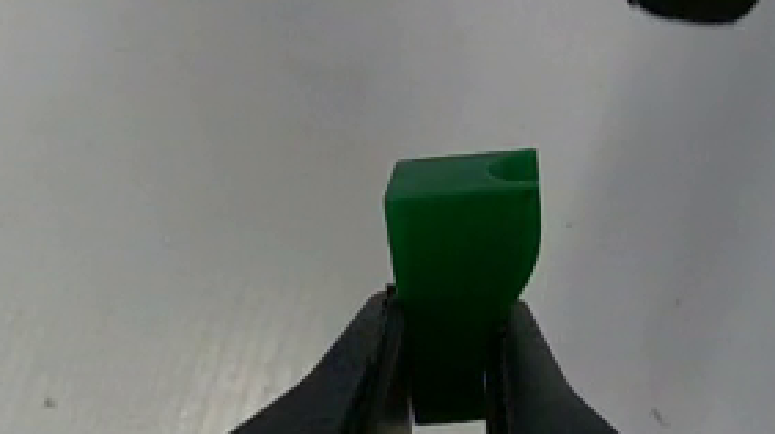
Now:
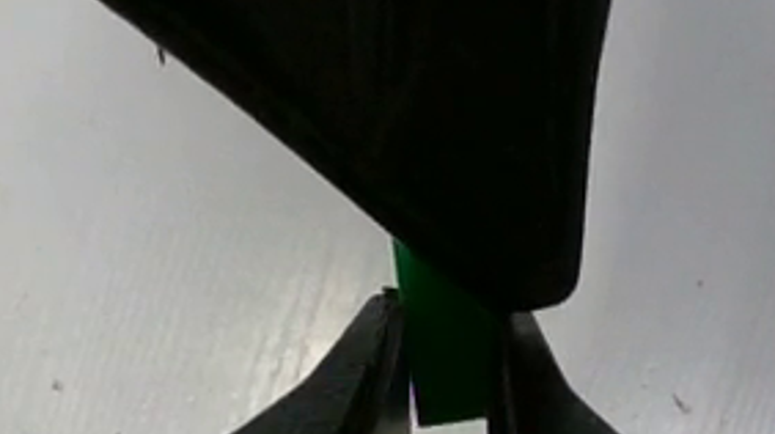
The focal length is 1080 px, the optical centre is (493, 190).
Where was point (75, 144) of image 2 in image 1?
[76, 164]
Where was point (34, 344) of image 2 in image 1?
[28, 360]
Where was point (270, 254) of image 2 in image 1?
[267, 272]
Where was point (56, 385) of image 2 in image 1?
[48, 402]
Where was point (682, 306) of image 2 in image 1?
[661, 323]
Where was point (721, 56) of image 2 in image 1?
[695, 90]
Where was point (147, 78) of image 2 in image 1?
[149, 101]
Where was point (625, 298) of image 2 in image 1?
[607, 315]
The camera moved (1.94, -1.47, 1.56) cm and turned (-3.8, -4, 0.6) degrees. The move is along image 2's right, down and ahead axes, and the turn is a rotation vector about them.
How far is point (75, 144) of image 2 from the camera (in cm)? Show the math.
Match in image 1: (76, 164)
Lens distortion: small
Without the rotation = (76, 164) rotated by (3.8, 4, -0.6) degrees = (159, 97)
Parallax in x = 159 - 75 = 84 px
Pixels from centre = 159 - 493 = -334 px
Depth = (focal length * move right - pixels from centre * move ahead) / parallax = (1080 * 1.94 - (-334) * 1.56) / 84 = (2095.2 - (-521.04)) / 84 = 2616.24 / 84 = 31.1 cm
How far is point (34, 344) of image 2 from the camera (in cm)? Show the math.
Match in image 1: (28, 360)
Lens distortion: small
Without the rotation = (28, 360) rotated by (3.8, 4, -0.6) degrees = (120, 288)
Parallax in x = 120 - 34 = 86 px
Pixels from centre = 120 - 493 = -373 px
Depth = (focal length * move right - pixels from centre * move ahead) / parallax = (1080 * 1.94 - (-373) * 1.56) / 86 = (2095.2 - (-581.88)) / 86 = 2677.08 / 86 = 31.1 cm
